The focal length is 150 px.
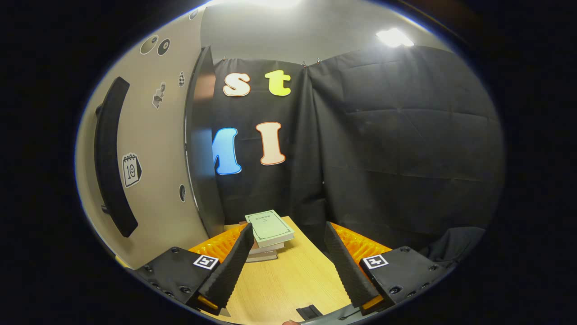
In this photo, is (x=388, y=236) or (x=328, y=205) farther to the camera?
(x=328, y=205)

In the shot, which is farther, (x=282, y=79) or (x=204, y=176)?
(x=282, y=79)

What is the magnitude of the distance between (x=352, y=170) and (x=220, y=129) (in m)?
0.787

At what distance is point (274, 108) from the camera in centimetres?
86.5

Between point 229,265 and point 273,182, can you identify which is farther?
point 273,182

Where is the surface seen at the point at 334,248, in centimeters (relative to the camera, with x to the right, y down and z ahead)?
(4.1, 8.5, 10.6)

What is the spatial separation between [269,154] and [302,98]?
49.7 centimetres

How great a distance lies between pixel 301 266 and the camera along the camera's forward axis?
420 millimetres

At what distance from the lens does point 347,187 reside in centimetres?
74.5

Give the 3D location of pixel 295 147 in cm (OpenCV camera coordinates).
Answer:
(4.4, -13.1, 91.1)

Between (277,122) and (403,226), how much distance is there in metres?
1.012

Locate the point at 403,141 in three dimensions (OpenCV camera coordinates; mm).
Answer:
(530, -131, 504)

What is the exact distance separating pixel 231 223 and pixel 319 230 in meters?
0.610

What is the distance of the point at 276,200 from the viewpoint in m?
0.904

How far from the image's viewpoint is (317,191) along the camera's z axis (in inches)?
36.10

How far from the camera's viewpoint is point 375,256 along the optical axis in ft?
0.210

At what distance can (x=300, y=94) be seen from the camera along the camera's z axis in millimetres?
908

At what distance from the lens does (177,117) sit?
9.61 inches

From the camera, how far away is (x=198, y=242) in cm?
26.8

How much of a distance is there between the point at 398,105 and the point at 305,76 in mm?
727

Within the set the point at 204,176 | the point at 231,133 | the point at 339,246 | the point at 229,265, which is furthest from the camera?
the point at 231,133

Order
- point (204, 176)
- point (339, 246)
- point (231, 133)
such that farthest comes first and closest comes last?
point (231, 133)
point (204, 176)
point (339, 246)

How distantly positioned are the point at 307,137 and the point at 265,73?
62.2 cm
